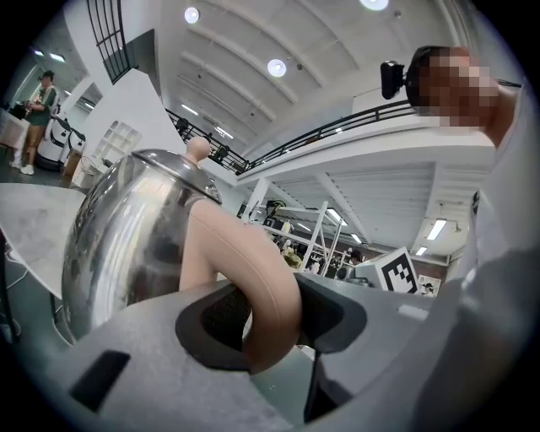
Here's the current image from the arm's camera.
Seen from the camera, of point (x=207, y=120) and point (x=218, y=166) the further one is point (x=207, y=120).
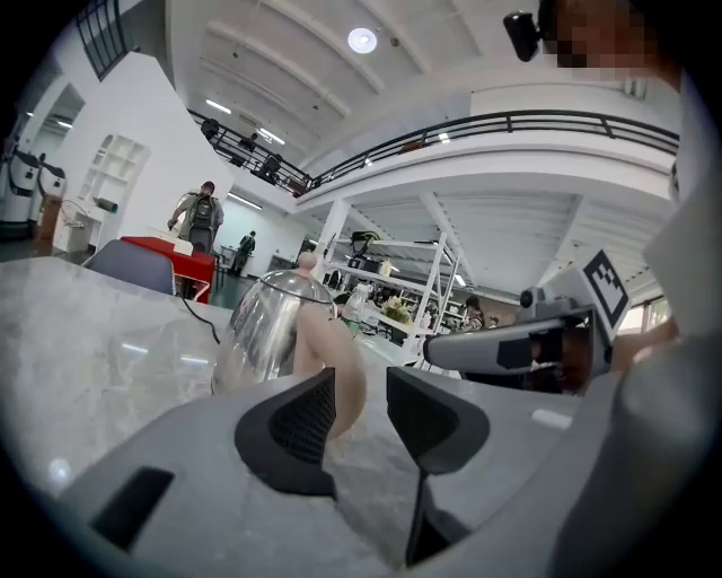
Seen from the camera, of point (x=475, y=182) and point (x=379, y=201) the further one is point (x=379, y=201).
